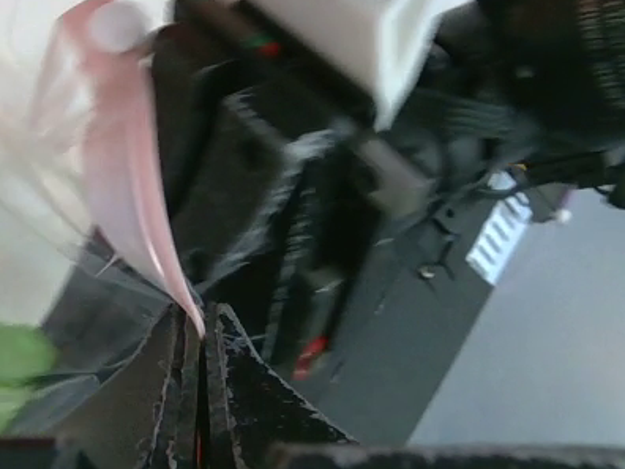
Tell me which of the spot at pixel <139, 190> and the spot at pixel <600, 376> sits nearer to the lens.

The spot at pixel <139, 190>

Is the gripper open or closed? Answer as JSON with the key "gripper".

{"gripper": "closed"}

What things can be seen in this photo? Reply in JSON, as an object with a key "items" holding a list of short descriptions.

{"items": ["black gripper fingers", "pink strip-like item", "blurry dark equipment", "white object with a pointed corner", "bright green object", "small red parts", "light grey surface"]}

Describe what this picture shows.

A blurry, tilted close-up shows black gripper fingers at the tip of a soft-looking pink item, with dark equipment, a pale area and a light grey surface behind.

